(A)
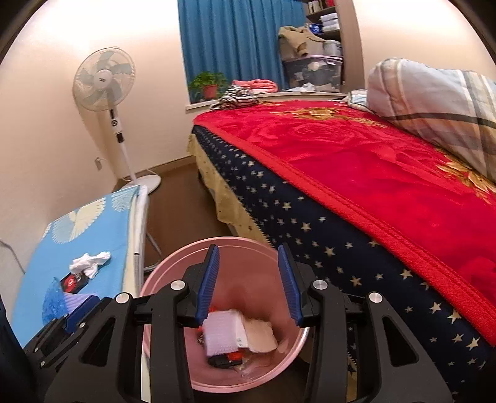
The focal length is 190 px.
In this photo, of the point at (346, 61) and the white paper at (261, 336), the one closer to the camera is the white paper at (261, 336).
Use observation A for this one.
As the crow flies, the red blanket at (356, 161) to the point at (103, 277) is 18.0 inches.
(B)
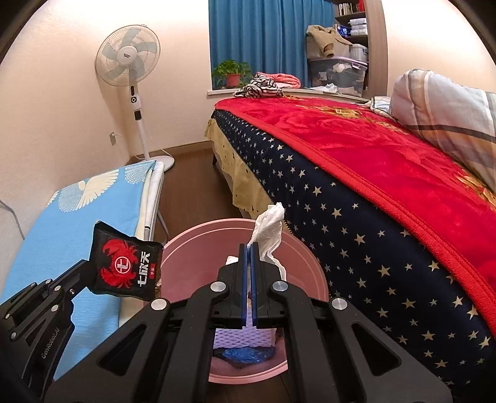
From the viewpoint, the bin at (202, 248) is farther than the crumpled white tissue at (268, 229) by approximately 7.8 inches.
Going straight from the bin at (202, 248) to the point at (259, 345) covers 8.6 inches.
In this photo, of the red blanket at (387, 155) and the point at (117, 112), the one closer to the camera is the red blanket at (387, 155).
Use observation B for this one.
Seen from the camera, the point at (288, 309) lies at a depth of 2.5 inches.
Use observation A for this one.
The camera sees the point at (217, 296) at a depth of 15.5 inches.
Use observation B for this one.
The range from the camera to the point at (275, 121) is 15.1 inches.
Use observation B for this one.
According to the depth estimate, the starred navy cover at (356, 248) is 6.3 inches from the camera.
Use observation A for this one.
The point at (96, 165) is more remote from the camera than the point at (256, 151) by 26.9 inches.
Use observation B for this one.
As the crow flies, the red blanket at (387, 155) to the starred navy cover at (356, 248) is 6.1 inches.
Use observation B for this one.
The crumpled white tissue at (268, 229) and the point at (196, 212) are 33.6 inches apart.
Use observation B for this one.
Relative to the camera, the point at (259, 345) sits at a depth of 11.2 inches.
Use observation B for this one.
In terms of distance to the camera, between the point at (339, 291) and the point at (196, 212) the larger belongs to the point at (196, 212).
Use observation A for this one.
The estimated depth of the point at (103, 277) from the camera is 10.0 inches.
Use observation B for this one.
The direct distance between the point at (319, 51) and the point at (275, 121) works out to 83.1 inches.
